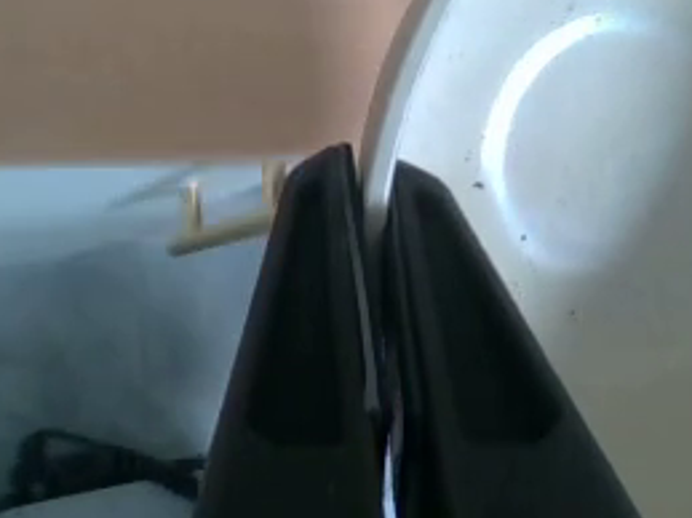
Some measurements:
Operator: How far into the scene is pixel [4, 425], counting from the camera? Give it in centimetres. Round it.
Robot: 91 centimetres from the camera.
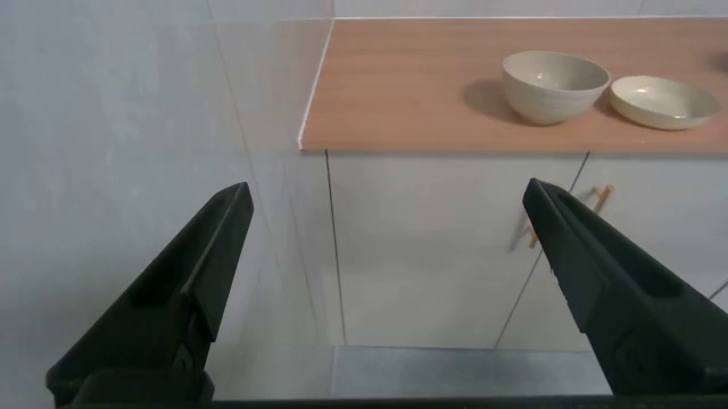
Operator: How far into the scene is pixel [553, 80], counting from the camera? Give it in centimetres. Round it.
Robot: 59 centimetres from the camera.
